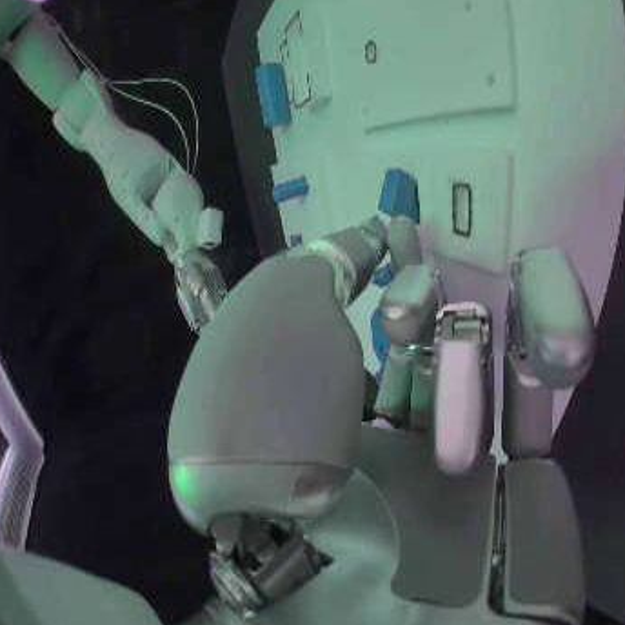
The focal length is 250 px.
Question: Next: the surface at column 396, row 211 or the surface at column 569, row 186, which is closer to the camera? Answer in a sentence.
Answer: Of the surface at column 396, row 211 and the surface at column 569, row 186, the camera is closer to the surface at column 569, row 186.

Question: Tell me if the surface at column 569, row 195 is beyond 3.6 centimeters from the camera.
Answer: yes

Question: What's the depth to the surface at column 398, row 37? Answer in a sentence.
Answer: From the viewpoint of this photo, the surface at column 398, row 37 is 9.6 centimeters away.

Question: What is the depth value of the surface at column 406, row 171? Answer in a sentence.
Answer: The distance from the camera to the surface at column 406, row 171 is 13.5 centimeters.

Question: How far into the scene is the surface at column 558, row 128, counting from the camera? Answer in a sentence.
Answer: The surface at column 558, row 128 is at a depth of 5.1 centimeters.

Question: Work out how far the surface at column 451, row 211 is from the camera's viewpoint. Answer in a sentence.
Answer: The camera sees the surface at column 451, row 211 at a depth of 11.4 centimeters.

Question: what is distance between the surface at column 398, row 37 and the surface at column 558, row 128
Answer in a sentence.
Answer: The surface at column 398, row 37 and the surface at column 558, row 128 sit about 9.6 centimeters from each other.

Question: I'm wondering how far the surface at column 569, row 186 is from the surface at column 406, row 171. Answer in a sentence.
Answer: The actual distance between the surface at column 406, row 171 and the surface at column 569, row 186 is close to 9.6 centimeters.

